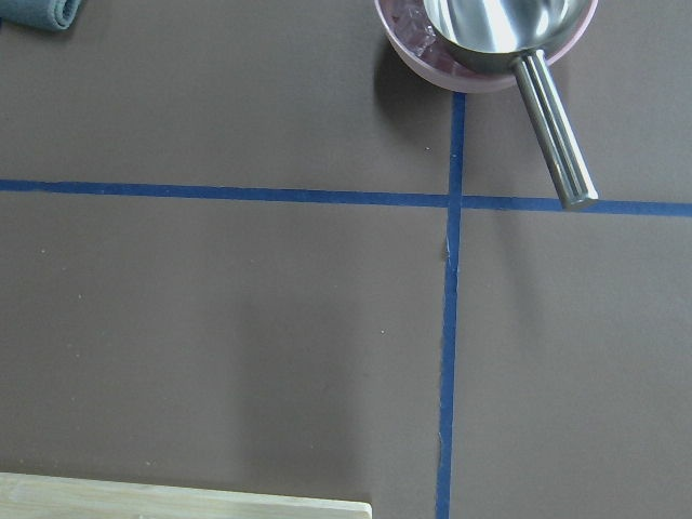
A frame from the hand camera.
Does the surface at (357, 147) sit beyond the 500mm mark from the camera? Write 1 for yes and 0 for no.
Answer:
0
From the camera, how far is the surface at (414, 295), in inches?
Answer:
Looks like 15.2in.
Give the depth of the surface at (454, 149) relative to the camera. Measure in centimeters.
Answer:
Approximately 39.0cm.
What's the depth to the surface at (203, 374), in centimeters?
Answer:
About 39.7cm.
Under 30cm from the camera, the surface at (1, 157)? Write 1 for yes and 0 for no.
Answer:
0
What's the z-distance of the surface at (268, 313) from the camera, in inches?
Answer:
Roughly 15.6in from the viewpoint.
